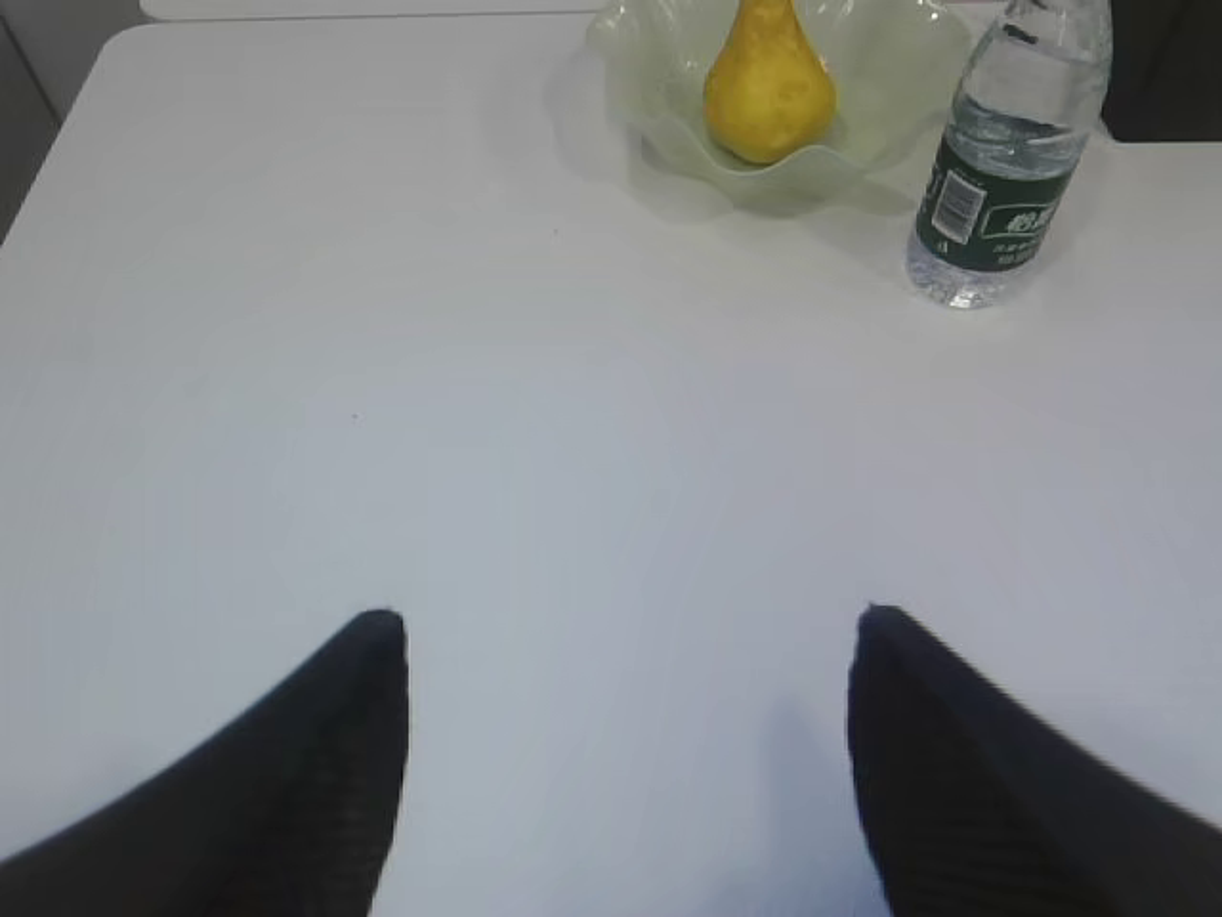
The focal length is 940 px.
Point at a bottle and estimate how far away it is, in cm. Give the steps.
Location: (1033, 86)
Endpoints: (947, 126), (1073, 168)
Size in pixels = sqrt((1073 - 947)^2 + (168 - 126)^2) = 133 px
Real size: about 5.7 cm
Distance from the camera = focal length * real size / size in pixels = 940 * 5.7 / 133 = 40.3 cm
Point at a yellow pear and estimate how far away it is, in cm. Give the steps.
Location: (770, 90)
Endpoints: (705, 108), (814, 52)
Size in pixels = sqrt((814 - 705)^2 + (108 - 52)^2) = 123 px
Real size: about 6.5 cm
Distance from the camera = focal length * real size / size in pixels = 940 * 6.5 / 123 = 49.7 cm
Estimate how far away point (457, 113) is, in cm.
59.0
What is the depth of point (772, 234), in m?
0.518
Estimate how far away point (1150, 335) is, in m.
0.467
